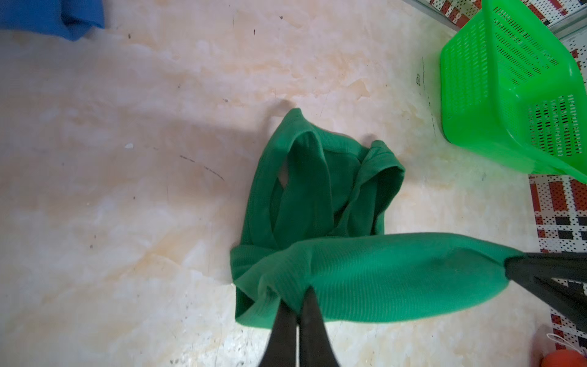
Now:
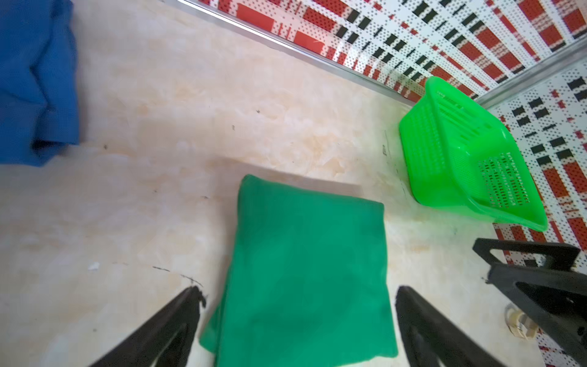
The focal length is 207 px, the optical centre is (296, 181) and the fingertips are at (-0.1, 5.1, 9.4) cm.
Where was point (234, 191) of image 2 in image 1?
[254, 100]
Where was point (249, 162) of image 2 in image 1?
[269, 71]
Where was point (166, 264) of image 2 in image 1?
[191, 155]
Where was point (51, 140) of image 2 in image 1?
[80, 18]
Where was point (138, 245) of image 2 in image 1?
[166, 134]
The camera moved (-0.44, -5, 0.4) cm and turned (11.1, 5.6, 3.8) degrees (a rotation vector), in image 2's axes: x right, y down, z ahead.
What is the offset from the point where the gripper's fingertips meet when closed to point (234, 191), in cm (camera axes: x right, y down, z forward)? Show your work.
Same point in image 1: (254, 100)
Lens distortion: small, but non-square pixels can throw off triangulation
Depth by eye: about 24.6 cm
Right of the camera = (x - centre x) * depth / focal length = (234 - 296) * 24.6 / 207 = -7.4 cm
Down from the camera = (y - centre y) * depth / focal length = (191 - 181) * 24.6 / 207 = 1.2 cm
From the fingertips = (right, down, depth) - fingertips = (-7.4, 1.2, 24.6) - (-0.1, 5.1, 9.4) = (-7.3, -3.9, 15.2) cm
If I closed now, would that point be between the fingertips? no
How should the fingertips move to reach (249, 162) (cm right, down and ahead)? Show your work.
Same point in image 1: (269, 71)
Lens distortion: small, but non-square pixels can throw off triangulation
Depth by eye: about 26.8 cm
Right of the camera = (x - centre x) * depth / focal length = (249 - 296) * 26.8 / 207 = -6.1 cm
Down from the camera = (y - centre y) * depth / focal length = (162 - 181) * 26.8 / 207 = -2.5 cm
From the fingertips = (right, down, depth) - fingertips = (-6.1, -2.5, 26.8) - (-0.1, 5.1, 9.4) = (-6.0, -7.6, 17.4) cm
If I closed now, would that point be between the fingertips? no
